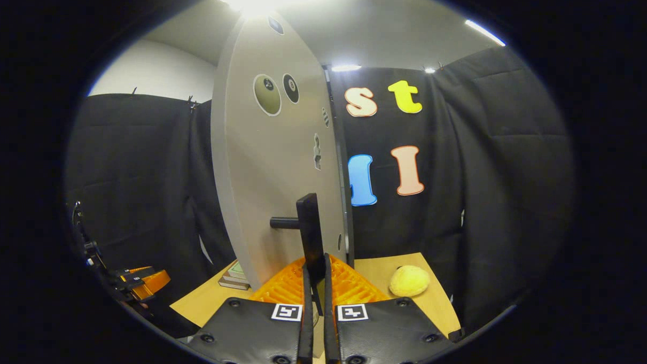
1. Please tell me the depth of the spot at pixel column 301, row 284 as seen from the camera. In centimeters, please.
I'd estimate 8.9 cm.
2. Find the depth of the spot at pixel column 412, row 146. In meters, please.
Around 0.868 m.
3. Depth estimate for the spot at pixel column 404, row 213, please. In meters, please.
Roughly 0.878 m from the viewpoint.
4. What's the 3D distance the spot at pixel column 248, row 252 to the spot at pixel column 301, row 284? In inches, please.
That's roughly 1.6 in.
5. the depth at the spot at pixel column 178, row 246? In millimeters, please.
666 mm, roughly.
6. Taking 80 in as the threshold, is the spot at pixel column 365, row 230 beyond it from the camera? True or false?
False
